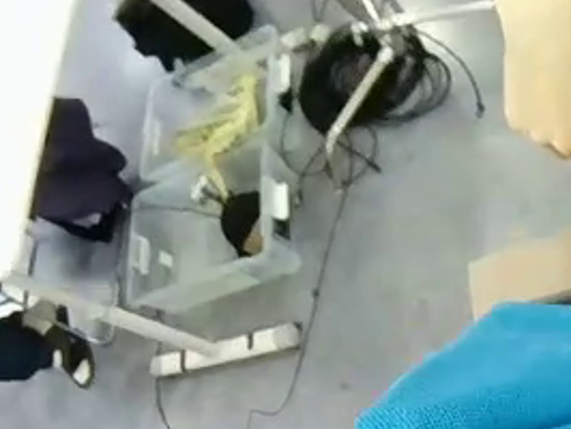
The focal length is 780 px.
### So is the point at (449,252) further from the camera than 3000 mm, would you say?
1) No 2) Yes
1) No

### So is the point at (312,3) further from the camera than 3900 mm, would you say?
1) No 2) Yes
1) No

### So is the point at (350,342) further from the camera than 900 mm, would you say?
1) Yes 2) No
1) Yes

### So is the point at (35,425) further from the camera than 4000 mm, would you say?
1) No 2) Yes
1) No

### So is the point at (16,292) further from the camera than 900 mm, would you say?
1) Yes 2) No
1) Yes

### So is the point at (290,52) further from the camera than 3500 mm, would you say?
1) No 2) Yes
1) No

